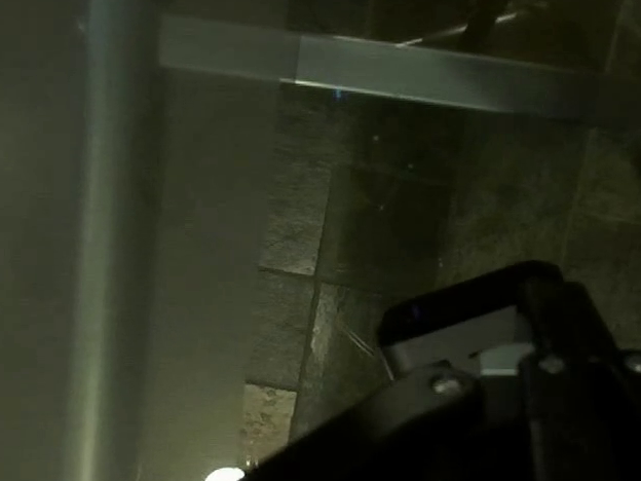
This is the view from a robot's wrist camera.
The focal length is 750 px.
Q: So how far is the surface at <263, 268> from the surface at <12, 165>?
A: 7.6 cm
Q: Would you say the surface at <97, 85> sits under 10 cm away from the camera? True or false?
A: false
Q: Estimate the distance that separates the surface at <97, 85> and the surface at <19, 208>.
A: 4.2 cm
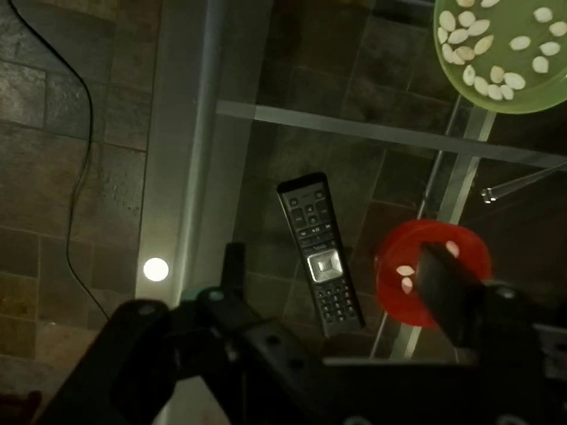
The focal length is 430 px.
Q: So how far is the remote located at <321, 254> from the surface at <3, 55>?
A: 108.1 cm
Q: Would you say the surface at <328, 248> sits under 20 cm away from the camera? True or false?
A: false
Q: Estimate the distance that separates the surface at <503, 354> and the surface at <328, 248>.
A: 36.3 cm
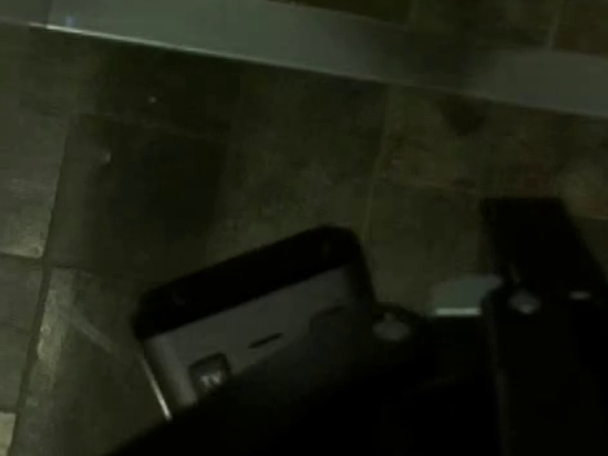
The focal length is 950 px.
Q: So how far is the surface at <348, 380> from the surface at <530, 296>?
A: 3.2 cm
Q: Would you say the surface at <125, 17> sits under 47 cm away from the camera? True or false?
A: true
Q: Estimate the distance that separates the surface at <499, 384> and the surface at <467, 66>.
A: 13.2 cm
